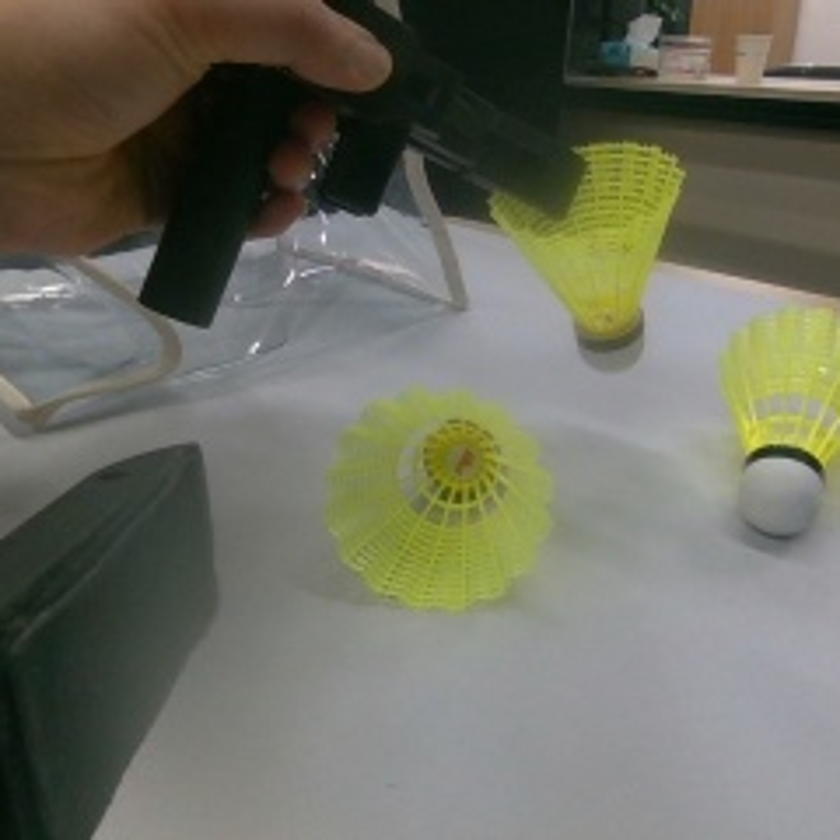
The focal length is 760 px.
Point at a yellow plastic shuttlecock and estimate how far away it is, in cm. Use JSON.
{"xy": [439, 481], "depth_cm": 25.7}
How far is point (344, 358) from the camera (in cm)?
39.2
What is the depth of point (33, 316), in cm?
44.5
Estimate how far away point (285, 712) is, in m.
0.189
